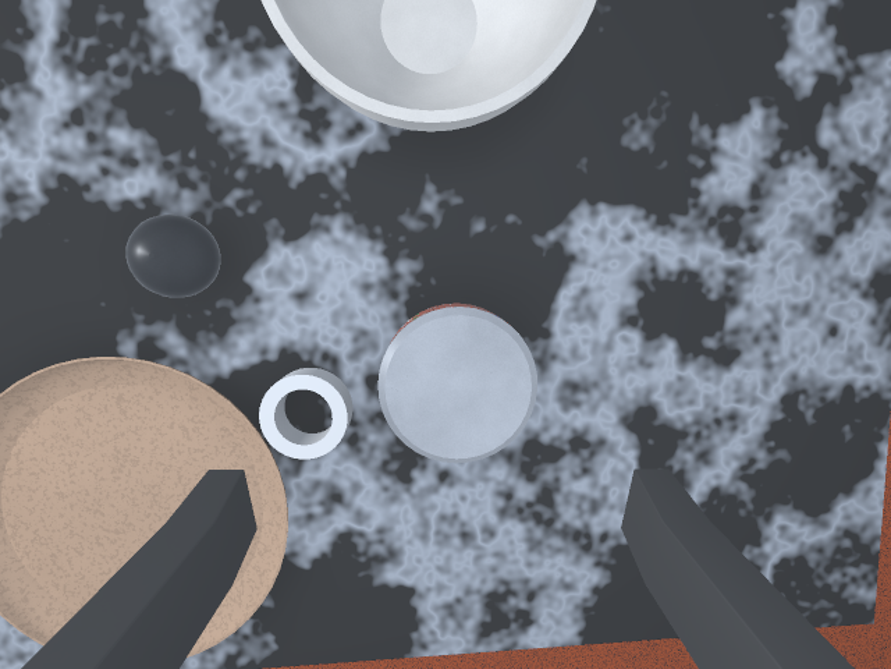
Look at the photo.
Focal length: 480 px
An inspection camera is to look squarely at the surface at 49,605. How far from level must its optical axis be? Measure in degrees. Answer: 70
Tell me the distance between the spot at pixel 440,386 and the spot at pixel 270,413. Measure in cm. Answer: 9.7
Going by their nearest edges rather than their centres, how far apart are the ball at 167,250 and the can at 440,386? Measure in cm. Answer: 9.9
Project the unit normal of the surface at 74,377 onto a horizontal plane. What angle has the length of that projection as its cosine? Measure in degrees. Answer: 64
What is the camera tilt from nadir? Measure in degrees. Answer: 8
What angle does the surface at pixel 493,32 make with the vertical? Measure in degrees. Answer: 51
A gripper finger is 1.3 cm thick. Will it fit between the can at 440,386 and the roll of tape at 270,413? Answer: Yes.
